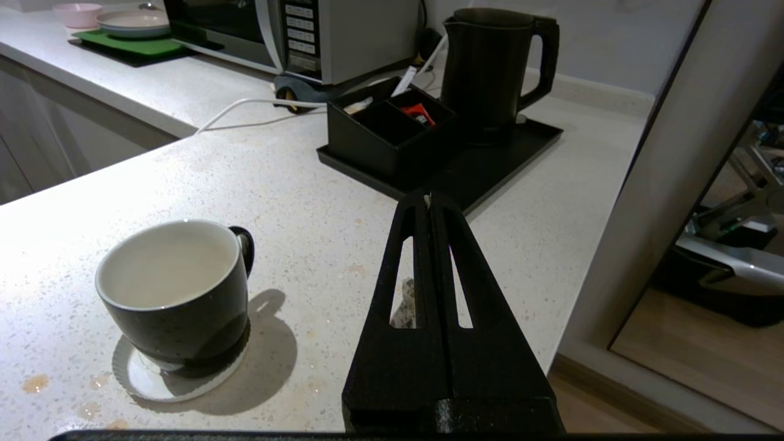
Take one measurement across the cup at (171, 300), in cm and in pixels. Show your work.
True size: about 10.2 cm
Endpoints: (170, 221), (172, 362)
Size in pixels = sqrt((172 - 170)^2 + (362 - 221)^2) = 141 px
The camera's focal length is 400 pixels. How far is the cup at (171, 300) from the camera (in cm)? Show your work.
Distance from the camera = focal length * true size / size in pixels = 400 * 10.2 / 141 = 28.9 cm
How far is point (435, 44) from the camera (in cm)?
94.0
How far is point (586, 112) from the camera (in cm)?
78.8
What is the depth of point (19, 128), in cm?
129.3
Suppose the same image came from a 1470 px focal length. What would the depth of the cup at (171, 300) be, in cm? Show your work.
Distance from the camera = focal length * true size / size in pixels = 1470 * 10.2 / 141 = 106.3 cm
